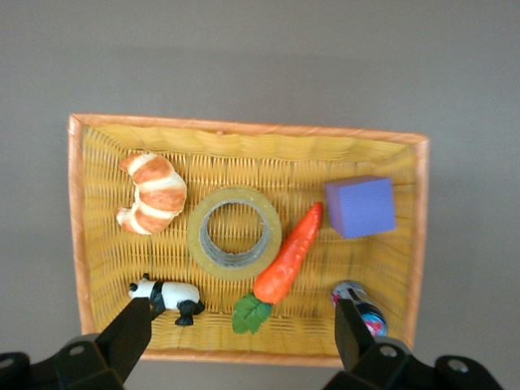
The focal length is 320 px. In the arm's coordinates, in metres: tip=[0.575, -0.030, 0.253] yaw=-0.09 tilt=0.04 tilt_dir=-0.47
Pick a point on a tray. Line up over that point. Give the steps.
Tray: pixel (243, 127)
Spot straight below the gripper: (248, 225)
Offset right in the image ≈ -0.002 m
Offset up in the image ≈ 0.120 m
Image right, in the arm's axes = (cos(yaw), sin(yaw)) = (cos(-0.09), sin(-0.09)) = (0.996, -0.090)
Image up, in the arm's axes = (-sin(yaw), cos(yaw)) = (0.090, 0.996)
Move = offset right × image right + offset up × image up = -0.002 × (0.996, -0.090) + 0.120 × (0.090, 0.996) = (0.009, 0.120) m
Goal = tip + move = (0.575, -0.030) + (0.009, 0.120) = (0.584, 0.090) m
Distance to move = √(0.009² + 0.120²) = 0.120 m
Already lined up (within 0.02 m)? 0.120 ≥ 0.02, so no
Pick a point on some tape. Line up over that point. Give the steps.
Tape: pixel (197, 236)
Spot straight below the gripper: (248, 225)
Offset right in the image ≈ -0.060 m
Offset up in the image ≈ -0.002 m
Image right, in the arm's axes = (cos(yaw), sin(yaw)) = (cos(-0.09), sin(-0.09)) = (0.996, -0.090)
Image up, in the arm's axes = (-sin(yaw), cos(yaw)) = (0.090, 0.996)
Move = offset right × image right + offset up × image up = -0.060 × (0.996, -0.090) + (-0.002) × (0.090, 0.996) = (-0.060, 0.003) m
Goal = tip + move = (0.575, -0.030) + (-0.060, 0.003) = (0.515, -0.027) m
Distance to move = √((-0.060)² + 0.003²) = 0.060 m
Already lined up (within 0.02 m)? 0.060 ≥ 0.02, so no
